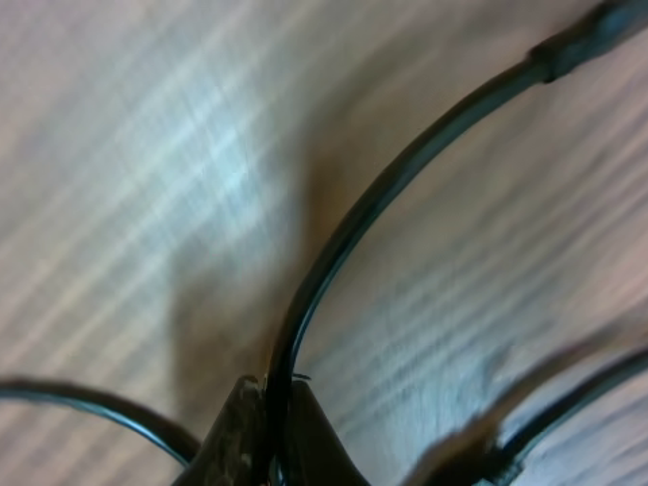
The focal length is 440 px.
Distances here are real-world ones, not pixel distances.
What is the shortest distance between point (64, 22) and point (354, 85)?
6.7cm

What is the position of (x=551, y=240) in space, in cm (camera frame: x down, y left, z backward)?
(0.0, -5.2, -10.7)

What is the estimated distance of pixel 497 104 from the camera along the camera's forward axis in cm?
10.0

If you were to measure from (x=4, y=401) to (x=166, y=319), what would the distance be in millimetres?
53

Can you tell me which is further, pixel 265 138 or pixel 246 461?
pixel 265 138

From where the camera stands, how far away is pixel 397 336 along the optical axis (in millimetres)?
110

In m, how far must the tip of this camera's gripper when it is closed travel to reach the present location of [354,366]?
0.024

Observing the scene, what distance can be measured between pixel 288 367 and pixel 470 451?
0.053m

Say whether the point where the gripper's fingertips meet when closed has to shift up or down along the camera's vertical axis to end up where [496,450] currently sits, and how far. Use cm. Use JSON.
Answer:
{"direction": "down", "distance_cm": 1.9}

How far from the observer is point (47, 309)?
0.106m

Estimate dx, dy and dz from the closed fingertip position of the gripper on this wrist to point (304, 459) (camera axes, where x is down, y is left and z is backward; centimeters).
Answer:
(-0.4, -0.6, 3.4)

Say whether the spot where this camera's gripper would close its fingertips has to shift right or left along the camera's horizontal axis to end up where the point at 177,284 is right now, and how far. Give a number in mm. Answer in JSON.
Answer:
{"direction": "left", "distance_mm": 27}

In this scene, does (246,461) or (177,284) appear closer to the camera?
(246,461)

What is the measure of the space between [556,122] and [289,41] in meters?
0.062

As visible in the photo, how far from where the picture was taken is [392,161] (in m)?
0.101

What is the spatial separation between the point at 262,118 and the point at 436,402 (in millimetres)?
83

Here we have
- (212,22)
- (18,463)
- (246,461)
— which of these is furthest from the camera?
(18,463)

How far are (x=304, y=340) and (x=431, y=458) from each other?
47 mm

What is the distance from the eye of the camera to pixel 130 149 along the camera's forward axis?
0.323ft

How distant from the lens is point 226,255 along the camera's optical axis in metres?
0.105

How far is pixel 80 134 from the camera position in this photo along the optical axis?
0.097 meters

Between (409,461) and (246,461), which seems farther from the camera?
(409,461)

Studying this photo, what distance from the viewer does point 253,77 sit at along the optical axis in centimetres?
9.6

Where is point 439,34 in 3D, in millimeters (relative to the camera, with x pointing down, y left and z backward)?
(-45, -25, -96)

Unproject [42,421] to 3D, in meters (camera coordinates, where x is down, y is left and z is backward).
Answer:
(0.049, 0.077, -0.112)

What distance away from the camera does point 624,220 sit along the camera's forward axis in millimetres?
106

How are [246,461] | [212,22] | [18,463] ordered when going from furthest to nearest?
[18,463] → [212,22] → [246,461]
